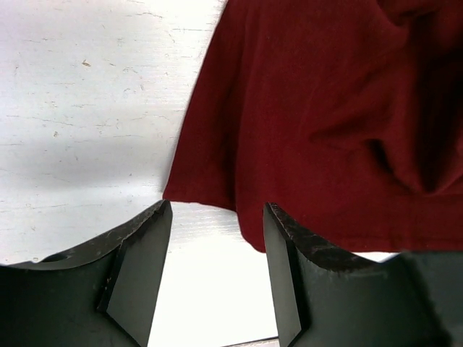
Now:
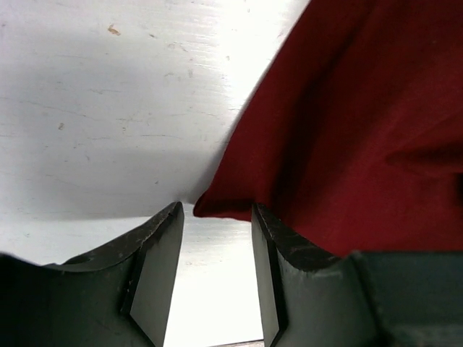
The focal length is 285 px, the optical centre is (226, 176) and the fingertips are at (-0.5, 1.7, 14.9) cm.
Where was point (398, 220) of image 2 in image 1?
[334, 189]
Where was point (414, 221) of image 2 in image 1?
[348, 189]
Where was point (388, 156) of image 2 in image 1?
[309, 136]
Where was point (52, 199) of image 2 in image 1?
[52, 194]
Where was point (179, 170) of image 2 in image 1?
[145, 163]
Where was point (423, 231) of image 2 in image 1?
[358, 197]
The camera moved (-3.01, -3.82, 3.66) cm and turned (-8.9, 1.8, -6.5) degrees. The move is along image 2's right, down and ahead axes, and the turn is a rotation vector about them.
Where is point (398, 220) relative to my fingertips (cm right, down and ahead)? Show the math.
Match in image 1: (334, 189)
Lens distortion: small
With the camera's turn undone = (334, 189) rotated by (8.9, -1.8, 6.5) degrees = (324, 156)
Shift in x = 324 - 398 = -74 px
Pixels from centre = 324 - 226 = 98 px
Depth = (focal length * move right - pixels from centre * move ahead) / shift = (285 * (-3.01) - 98 * 3.66) / (-74) = (-857.85 - 358.68) / (-74) = -1216.53 / (-74) = 16.4 cm
Right of the camera: about 10.0 cm
Down from the camera: about 2.6 cm
From the fingertips = (right, down, depth) - fingertips = (10.0, 2.6, 16.4) - (-0.5, 1.7, 14.9) = (10.5, 0.9, 1.5) cm
Between the fingers? no
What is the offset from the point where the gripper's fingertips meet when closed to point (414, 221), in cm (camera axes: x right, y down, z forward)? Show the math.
Match in image 1: (348, 189)
Lens distortion: small
With the camera's turn undone = (348, 189) rotated by (8.9, -1.8, 6.5) degrees = (338, 158)
Shift in x = 338 - 414 = -76 px
Pixels from centre = 338 - 226 = 112 px
Depth = (focal length * move right - pixels from centre * move ahead) / shift = (285 * (-3.01) - 112 * 3.66) / (-76) = (-857.85 - 409.92) / (-76) = -1267.77 / (-76) = 16.7 cm
Right of the camera: about 11.2 cm
Down from the camera: about 2.7 cm
From the fingertips = (right, down, depth) - fingertips = (11.2, 2.7, 16.7) - (-0.5, 1.7, 14.9) = (11.7, 1.0, 1.8) cm
Between the fingers? no
